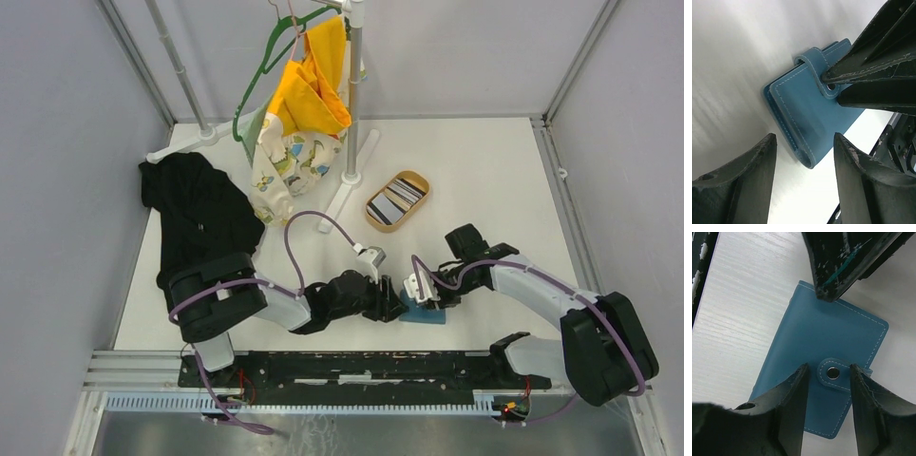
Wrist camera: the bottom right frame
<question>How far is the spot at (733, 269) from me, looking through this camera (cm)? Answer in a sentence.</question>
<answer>The estimated depth of the spot at (733, 269) from the camera is 15.7 cm.</answer>
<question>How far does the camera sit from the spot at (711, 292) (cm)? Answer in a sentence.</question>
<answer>The distance between the lens and the spot at (711, 292) is 15.9 cm.</answer>
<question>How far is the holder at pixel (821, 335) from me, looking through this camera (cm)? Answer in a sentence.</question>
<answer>In this image, the depth of the holder at pixel (821, 335) is roughly 14.7 cm.</answer>
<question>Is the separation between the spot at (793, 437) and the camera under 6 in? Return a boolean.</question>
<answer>True</answer>
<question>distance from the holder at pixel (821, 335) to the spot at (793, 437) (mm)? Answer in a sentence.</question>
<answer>A straight line from the holder at pixel (821, 335) to the spot at (793, 437) would be 78 mm long.</answer>
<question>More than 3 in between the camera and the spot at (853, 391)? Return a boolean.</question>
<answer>True</answer>
